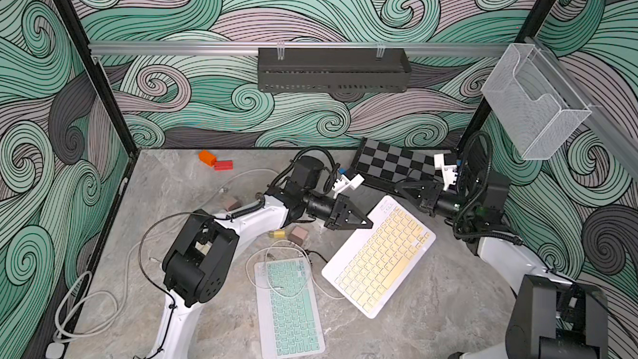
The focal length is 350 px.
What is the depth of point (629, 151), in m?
0.651
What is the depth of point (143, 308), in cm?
87.7
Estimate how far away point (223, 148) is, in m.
1.254
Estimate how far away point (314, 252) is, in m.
0.978
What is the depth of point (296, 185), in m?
0.772
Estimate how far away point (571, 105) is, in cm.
77.8
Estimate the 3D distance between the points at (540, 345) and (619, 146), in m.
0.484
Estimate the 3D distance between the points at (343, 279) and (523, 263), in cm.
35.1
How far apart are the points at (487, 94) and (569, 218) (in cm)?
38.0
